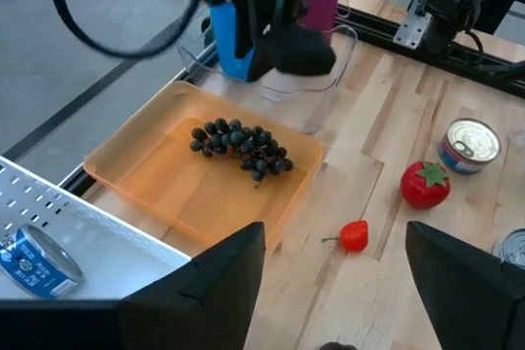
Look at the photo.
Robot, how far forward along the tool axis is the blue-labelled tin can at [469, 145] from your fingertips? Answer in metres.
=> 0.374 metres
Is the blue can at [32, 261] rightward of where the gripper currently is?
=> no
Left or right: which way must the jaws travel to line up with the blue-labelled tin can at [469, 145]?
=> right
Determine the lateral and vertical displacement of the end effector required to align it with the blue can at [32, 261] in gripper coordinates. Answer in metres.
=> left: 0.278 metres, then down: 0.123 metres
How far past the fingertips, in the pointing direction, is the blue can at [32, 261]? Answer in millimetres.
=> 158 millimetres
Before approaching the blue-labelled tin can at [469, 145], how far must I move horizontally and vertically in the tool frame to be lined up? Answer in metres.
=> right: 0.234 metres, then down: 0.062 metres
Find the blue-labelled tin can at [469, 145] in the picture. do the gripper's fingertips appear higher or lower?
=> lower
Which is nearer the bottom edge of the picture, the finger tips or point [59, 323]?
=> point [59, 323]
